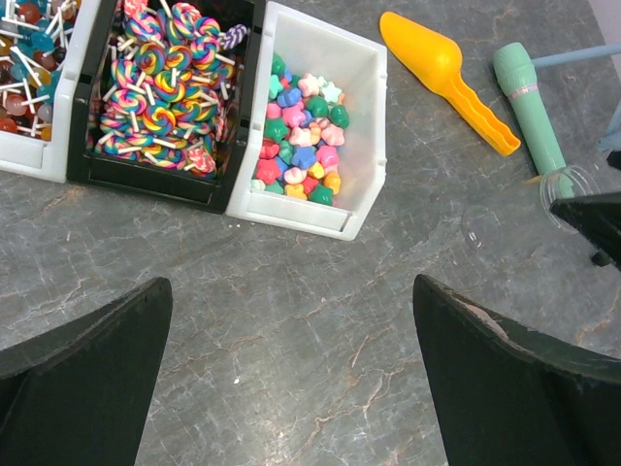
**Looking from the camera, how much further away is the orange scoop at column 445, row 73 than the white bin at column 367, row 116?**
11.1 cm

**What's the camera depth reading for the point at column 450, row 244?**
47.2 cm

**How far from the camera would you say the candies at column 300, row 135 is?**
38.8 cm

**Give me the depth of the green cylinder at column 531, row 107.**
54.7 cm

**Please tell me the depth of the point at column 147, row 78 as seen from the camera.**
33.5 cm

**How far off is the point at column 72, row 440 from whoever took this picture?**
8.2 cm

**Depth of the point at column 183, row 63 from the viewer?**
33.8 cm

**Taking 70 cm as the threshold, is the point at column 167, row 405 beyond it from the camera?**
no

